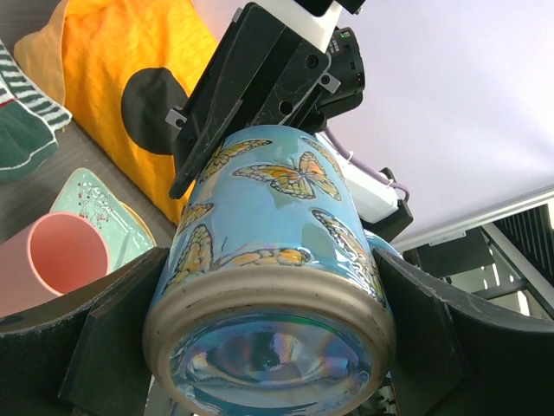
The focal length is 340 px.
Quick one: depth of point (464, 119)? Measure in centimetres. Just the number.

81.4

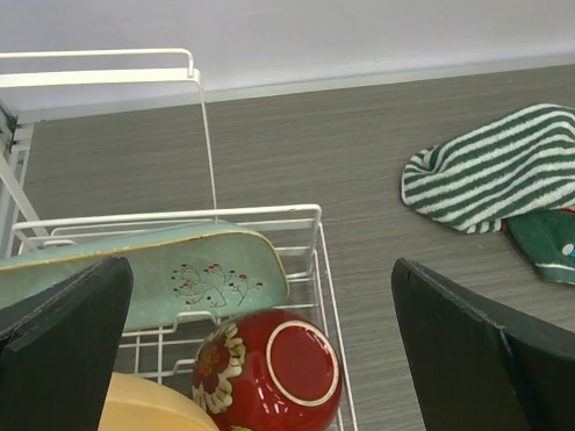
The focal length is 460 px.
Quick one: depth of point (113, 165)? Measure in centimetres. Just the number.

56.2

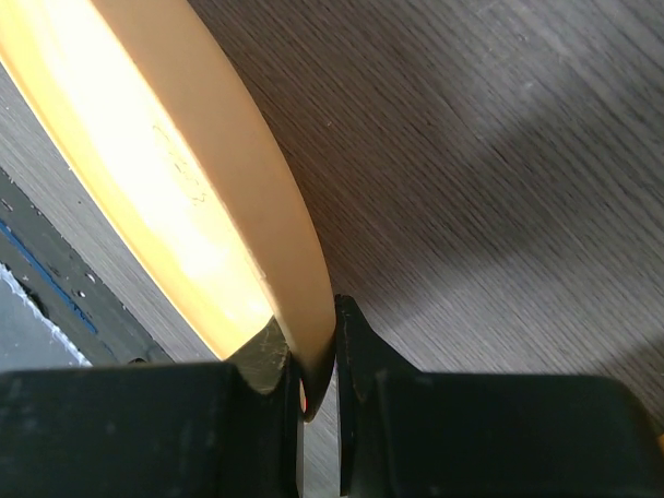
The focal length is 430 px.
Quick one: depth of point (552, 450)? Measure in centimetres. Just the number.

3.0

